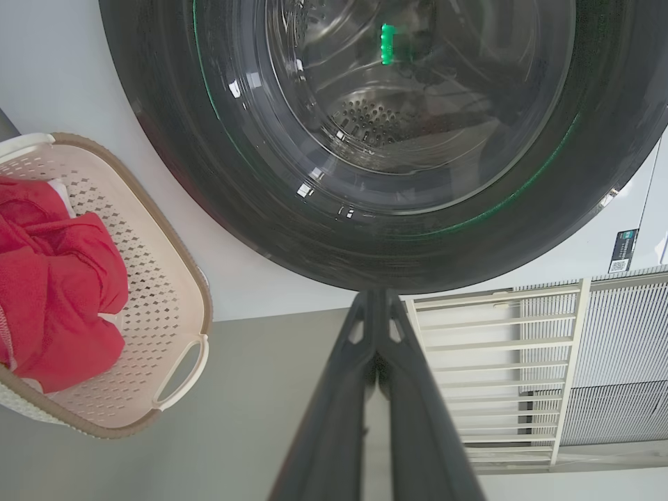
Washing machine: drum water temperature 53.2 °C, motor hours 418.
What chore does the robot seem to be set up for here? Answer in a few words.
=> Doing laundry
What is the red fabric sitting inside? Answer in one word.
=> Basket
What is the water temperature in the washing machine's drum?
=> 53.2 °C
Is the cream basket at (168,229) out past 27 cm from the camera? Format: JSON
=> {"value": true}
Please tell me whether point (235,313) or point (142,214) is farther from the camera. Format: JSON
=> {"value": "point (235,313)"}
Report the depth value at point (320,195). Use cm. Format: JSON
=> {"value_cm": 43.5}
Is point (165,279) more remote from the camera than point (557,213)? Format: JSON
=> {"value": true}
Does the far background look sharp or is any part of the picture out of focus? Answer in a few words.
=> Gripper blurry, background fairly sharp
